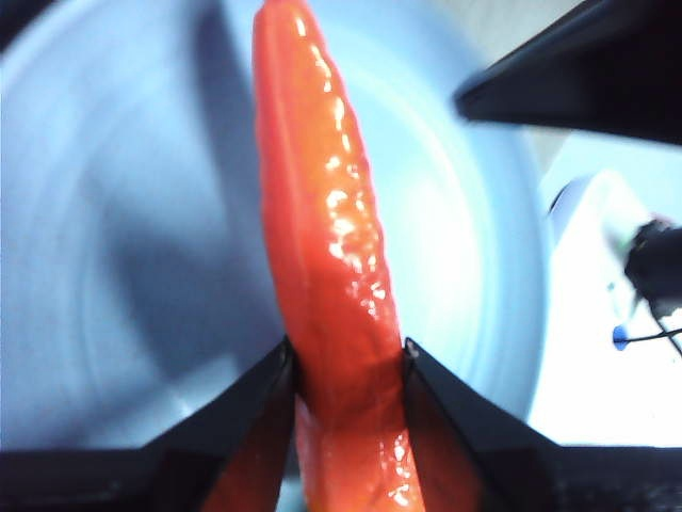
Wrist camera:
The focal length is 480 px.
- Find the depth of the spot at pixel column 650, row 185. Give it in mm. Roughly is fine.
- I'd say 402 millimeters.
- The spot at pixel column 262, row 459 to the spot at pixel column 650, row 185, how far? Give it in mm. Roughly is fine.
- They're about 418 millimeters apart.
- Which of the spot at pixel column 562, row 80 and the spot at pixel column 474, row 301 is the camera farther from?
- That's the spot at pixel column 474, row 301.
- Report the depth value at the spot at pixel column 619, row 80. Give it in mm. Roughly is fine.
- 123 millimeters or so.
- What's the z-distance of the spot at pixel column 287, row 277 from the camera? Give it in mm. Roughly is fine.
- 116 millimeters, roughly.
- Measure the straight-line distance from the spot at pixel column 287, row 277 to the spot at pixel column 650, row 217. Give it in mm. Roughly is fine.
- It's about 368 millimeters.
- If you measured from the camera, would the spot at pixel column 650, row 217 or the spot at pixel column 262, row 459 be closer?
- The spot at pixel column 262, row 459 is in front.
